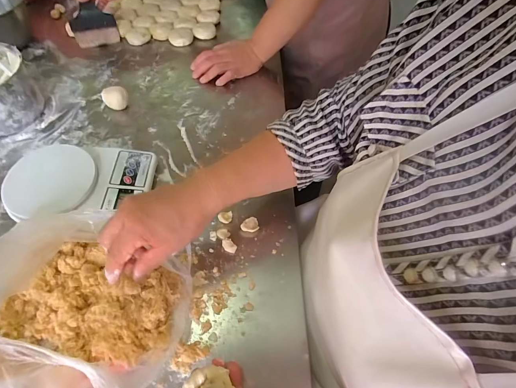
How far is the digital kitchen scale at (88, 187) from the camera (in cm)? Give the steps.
Opposite edges: (0, 186), (156, 166)
Physical span ≈ 24.8 cm
Span in pixels = √((156 − 0)² + (186 − 166)²) = 157 px
Focal length ≈ 280 px
Depth = focal length × physical span ÷ span in pixels = 280 × 24.8 ÷ 157 = 44.2 cm
